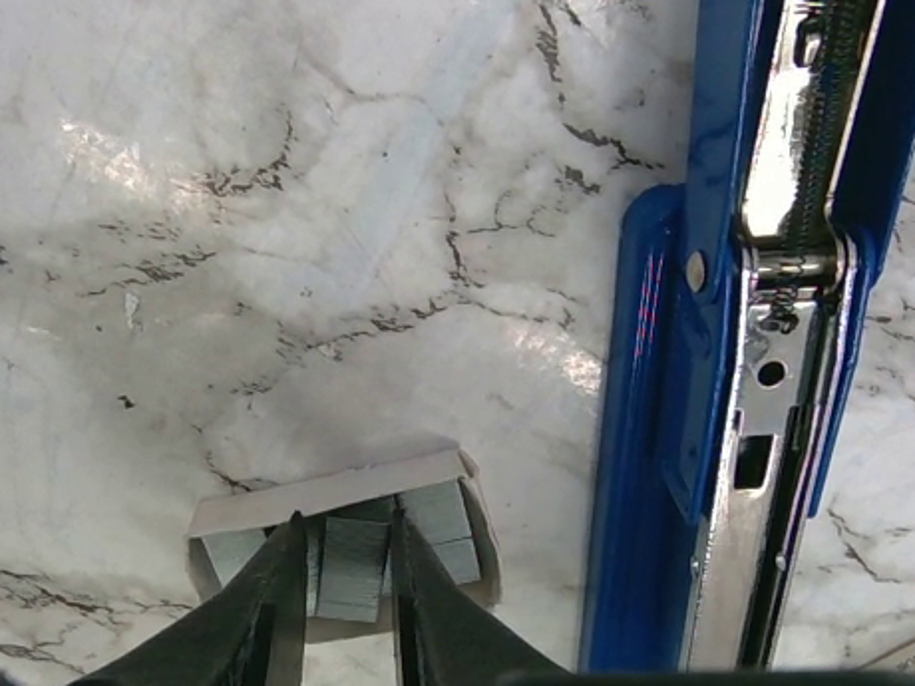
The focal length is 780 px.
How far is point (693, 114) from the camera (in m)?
0.113
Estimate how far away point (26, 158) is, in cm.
12.5
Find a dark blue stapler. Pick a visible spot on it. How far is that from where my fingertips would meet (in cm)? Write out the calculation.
Where the fingertips would meet: at (349, 543), depth ≈ 14.9 cm
Dark blue stapler: at (748, 265), depth ≈ 10.5 cm
Forward = object depth - fingertip depth = 10.5 - 14.9 = -4.4 cm
Right of the fingertips ≈ 5.6 cm
Down from the fingertips ≈ -4.3 cm
Distance = √(forward² + right² + down²) = √((-4.4)² + 5.6² + (-4.3)²) = 8.3 cm
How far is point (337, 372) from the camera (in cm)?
14.4
